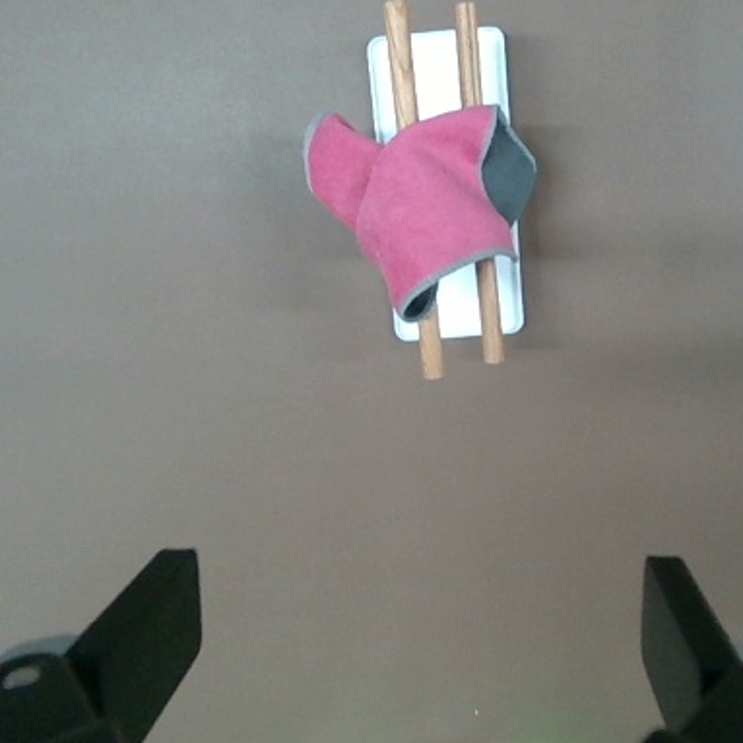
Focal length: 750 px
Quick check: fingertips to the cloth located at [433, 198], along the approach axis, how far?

About 302 millimetres.

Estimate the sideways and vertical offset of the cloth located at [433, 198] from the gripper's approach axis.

Left 13 millimetres; up 105 millimetres.

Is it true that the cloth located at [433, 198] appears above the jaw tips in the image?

Yes.

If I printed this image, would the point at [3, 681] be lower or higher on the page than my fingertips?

Lower.

